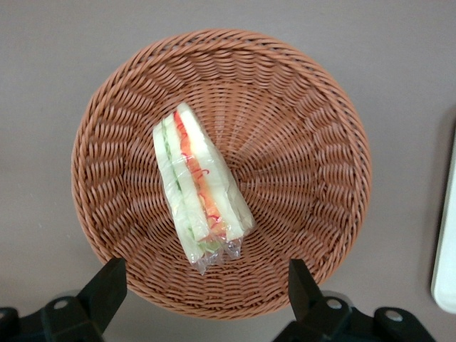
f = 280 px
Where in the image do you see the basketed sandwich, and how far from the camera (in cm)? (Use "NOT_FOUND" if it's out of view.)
x=199, y=189, 22.2 cm

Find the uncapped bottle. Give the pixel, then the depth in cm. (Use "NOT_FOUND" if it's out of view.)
NOT_FOUND

